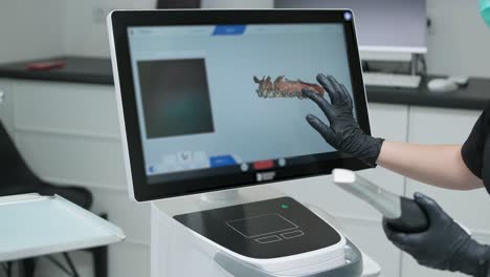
In terms of distance to the camera, between the white scanner handpiece and the black nitrile glove at pixel <342, 123> the larger belongs to the black nitrile glove.
The physical width of the medical monitor at pixel <227, 96> comes out to 0.5 m.
